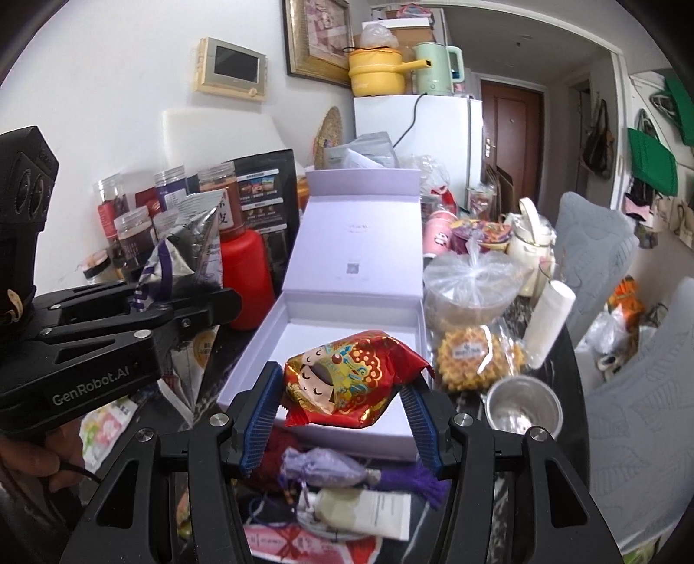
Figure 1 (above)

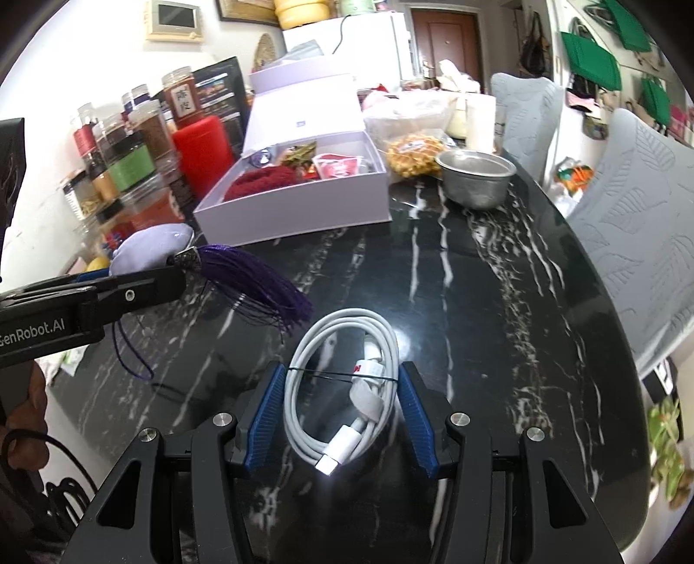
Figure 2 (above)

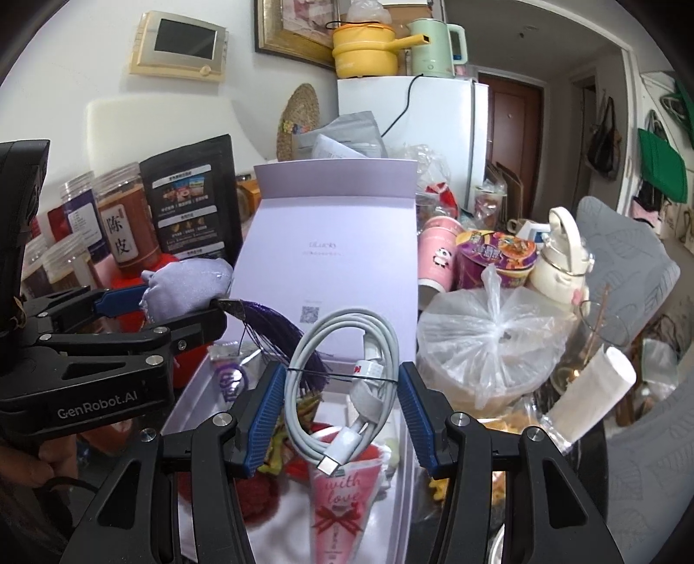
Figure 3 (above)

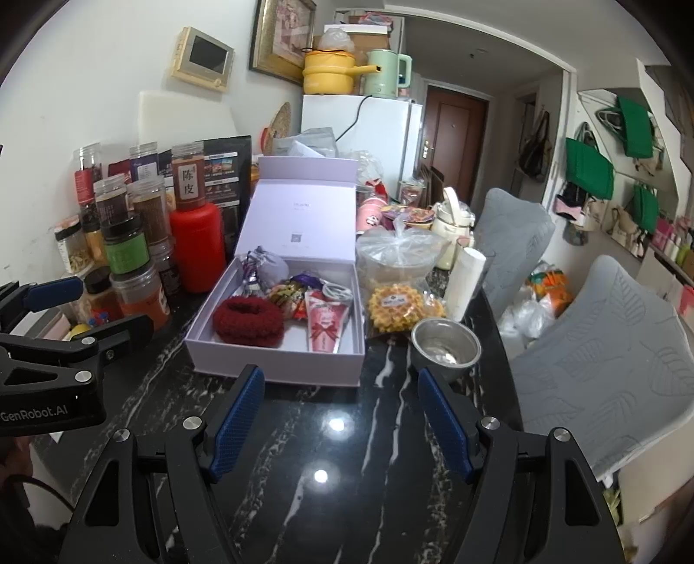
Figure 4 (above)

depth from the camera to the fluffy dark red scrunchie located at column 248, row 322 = 33 centimeters
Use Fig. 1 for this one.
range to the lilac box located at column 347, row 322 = 43 centimeters
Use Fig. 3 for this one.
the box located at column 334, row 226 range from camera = 32 centimeters
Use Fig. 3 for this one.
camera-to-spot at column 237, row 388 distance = 23 centimeters
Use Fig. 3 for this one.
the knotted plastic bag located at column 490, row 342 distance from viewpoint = 21 centimeters
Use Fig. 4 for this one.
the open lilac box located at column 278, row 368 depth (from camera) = 30 centimeters
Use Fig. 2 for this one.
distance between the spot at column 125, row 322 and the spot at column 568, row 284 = 47 centimeters
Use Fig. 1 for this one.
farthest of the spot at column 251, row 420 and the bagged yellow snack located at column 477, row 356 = the bagged yellow snack located at column 477, row 356
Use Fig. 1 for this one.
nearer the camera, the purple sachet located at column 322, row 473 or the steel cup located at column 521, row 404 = the purple sachet
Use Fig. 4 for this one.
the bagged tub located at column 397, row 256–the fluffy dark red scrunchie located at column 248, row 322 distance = 25 centimeters
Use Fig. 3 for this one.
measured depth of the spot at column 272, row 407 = 9 centimeters
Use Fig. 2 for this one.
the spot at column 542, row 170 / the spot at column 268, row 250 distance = 70 centimeters
